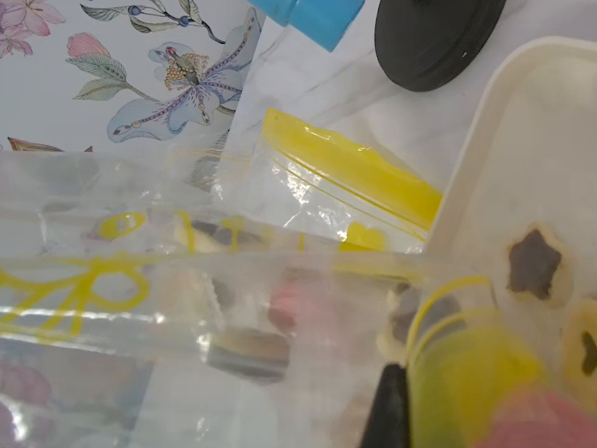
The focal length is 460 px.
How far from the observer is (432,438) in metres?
0.077

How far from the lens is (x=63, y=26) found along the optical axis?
0.581 meters

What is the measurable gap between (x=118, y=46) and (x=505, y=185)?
55.4cm

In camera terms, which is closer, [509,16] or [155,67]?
[509,16]

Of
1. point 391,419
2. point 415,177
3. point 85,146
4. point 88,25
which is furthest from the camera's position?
point 85,146

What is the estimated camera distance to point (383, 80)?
305 mm

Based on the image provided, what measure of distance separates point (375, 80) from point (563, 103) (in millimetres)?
168

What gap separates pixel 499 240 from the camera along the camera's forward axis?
187 mm

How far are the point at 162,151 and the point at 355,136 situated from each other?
0.403 m

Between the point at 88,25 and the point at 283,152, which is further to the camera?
the point at 88,25

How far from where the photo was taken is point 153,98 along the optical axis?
64.0 cm

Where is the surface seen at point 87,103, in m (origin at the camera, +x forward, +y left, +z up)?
(0.619, 0.251, 0.143)

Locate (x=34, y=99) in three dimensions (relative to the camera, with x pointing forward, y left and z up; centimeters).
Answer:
(60.1, 29.9, 14.2)

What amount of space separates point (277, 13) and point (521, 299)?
0.140m

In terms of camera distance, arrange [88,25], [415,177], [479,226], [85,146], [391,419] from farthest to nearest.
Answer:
[85,146] > [88,25] > [415,177] > [479,226] > [391,419]

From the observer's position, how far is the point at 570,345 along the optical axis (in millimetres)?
149

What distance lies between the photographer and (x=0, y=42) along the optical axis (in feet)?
1.871

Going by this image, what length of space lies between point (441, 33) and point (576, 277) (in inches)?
5.69

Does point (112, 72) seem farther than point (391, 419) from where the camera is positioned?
Yes

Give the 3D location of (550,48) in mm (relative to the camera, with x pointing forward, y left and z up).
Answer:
(157, -99, 64)

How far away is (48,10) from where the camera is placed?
571 mm

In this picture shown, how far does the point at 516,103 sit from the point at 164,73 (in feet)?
1.777

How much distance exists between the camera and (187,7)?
610mm
